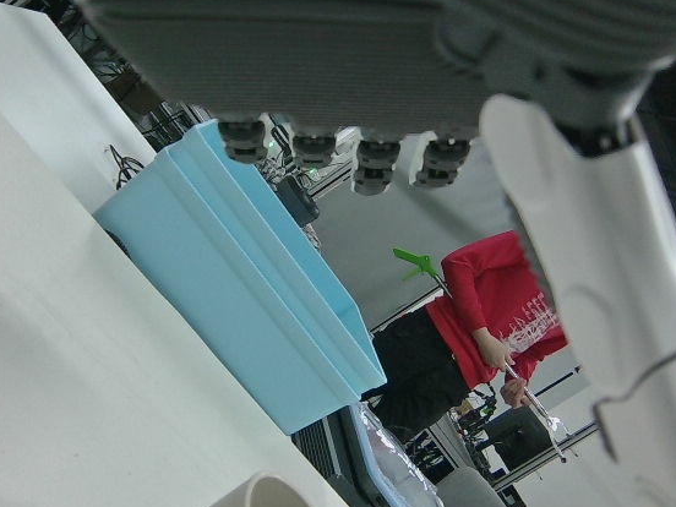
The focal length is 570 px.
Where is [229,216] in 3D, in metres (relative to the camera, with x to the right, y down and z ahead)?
(-0.100, -0.034, 0.518)

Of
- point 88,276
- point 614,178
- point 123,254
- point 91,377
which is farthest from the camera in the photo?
point 123,254

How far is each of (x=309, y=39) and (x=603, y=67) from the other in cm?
3.7

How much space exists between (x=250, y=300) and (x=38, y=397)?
25.5 centimetres

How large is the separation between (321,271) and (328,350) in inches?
8.75

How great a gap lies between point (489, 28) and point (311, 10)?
0.074ft

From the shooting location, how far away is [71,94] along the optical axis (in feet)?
2.885

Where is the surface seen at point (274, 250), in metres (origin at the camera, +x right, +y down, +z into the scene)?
(-0.059, -0.003, 0.531)

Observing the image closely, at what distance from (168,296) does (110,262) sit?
7.7 cm

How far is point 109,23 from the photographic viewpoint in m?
0.079

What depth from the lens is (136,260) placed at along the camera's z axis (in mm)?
524

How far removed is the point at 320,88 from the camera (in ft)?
0.282

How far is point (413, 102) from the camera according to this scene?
0.087m

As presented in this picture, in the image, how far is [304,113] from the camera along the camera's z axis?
0.298 ft

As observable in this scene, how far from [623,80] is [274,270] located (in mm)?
481

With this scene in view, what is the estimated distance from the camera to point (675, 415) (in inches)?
2.93

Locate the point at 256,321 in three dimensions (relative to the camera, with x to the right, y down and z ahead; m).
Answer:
(-0.080, 0.066, 0.548)

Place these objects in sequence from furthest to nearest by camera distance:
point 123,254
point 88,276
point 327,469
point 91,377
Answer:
point 327,469 → point 123,254 → point 88,276 → point 91,377

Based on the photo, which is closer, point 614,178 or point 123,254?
point 614,178

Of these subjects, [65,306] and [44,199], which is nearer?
[65,306]

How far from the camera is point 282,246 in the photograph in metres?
0.530

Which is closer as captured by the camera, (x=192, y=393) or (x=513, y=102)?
(x=513, y=102)

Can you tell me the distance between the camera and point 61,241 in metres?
0.421
